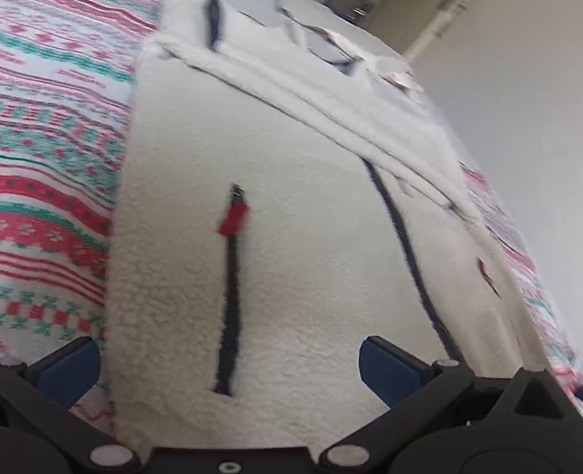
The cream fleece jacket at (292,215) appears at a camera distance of 32.1 cm.
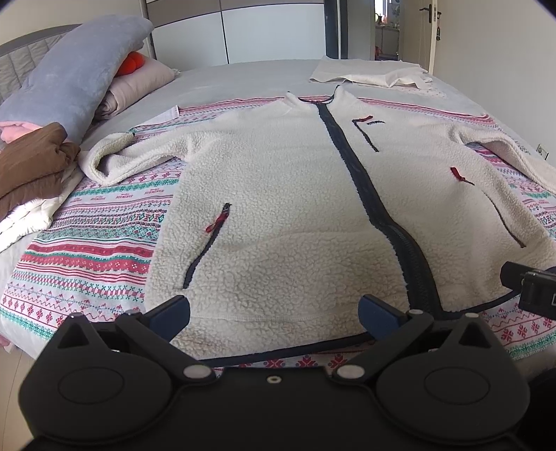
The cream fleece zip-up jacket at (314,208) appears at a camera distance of 32.6 cm.
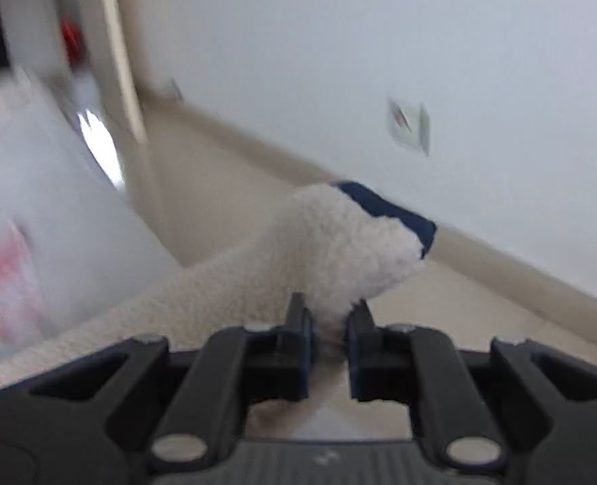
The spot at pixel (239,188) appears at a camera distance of 136.4 cm.
